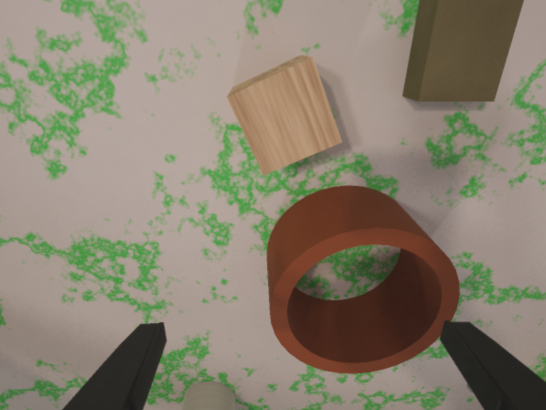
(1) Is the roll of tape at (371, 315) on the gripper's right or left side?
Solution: right
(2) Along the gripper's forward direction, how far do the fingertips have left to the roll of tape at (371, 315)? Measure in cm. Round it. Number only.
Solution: 9
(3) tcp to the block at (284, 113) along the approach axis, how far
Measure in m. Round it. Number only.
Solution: 0.06
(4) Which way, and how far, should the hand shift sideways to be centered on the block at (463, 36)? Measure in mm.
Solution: right by 74
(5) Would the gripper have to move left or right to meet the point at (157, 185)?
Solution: left
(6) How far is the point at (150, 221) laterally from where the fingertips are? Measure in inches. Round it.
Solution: left by 3
